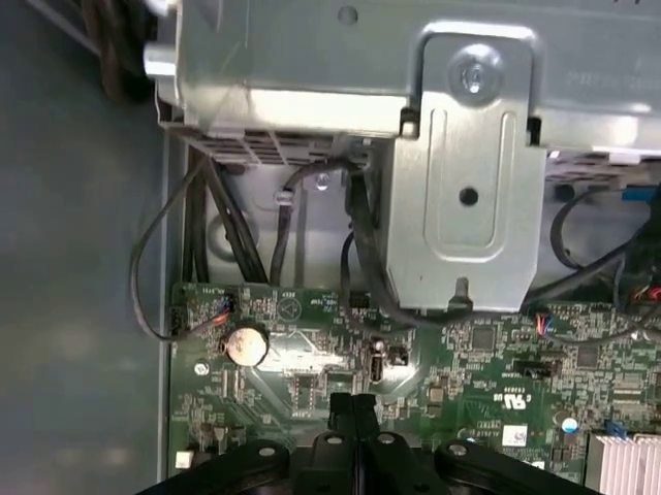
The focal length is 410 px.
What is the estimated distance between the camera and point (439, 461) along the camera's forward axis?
10.5 centimetres

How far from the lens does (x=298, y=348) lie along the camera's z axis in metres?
0.21

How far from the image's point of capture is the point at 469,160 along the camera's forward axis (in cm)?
12.6

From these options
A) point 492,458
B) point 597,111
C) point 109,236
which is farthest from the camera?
point 109,236

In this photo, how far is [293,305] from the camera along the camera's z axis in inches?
8.30

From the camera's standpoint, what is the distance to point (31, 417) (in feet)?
0.36

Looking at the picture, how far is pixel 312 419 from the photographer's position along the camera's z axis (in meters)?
0.21

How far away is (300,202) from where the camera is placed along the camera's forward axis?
22.1 cm

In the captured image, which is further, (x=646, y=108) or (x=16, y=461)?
(x=646, y=108)

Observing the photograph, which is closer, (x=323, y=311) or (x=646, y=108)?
(x=646, y=108)

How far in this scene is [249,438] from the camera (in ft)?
0.71

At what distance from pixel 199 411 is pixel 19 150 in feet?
0.52

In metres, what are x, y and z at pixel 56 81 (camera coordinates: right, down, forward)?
(-0.075, -0.047, 0.113)

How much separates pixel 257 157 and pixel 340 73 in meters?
0.07

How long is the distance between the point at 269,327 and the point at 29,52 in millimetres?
148

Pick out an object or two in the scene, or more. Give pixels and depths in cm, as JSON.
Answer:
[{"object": "coin battery", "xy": [246, 345], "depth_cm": 20.5}, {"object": "grey metal drive cage", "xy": [465, 186], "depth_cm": 12.6}]

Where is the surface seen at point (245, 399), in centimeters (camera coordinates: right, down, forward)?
(-4.3, 7.7, 21.4)
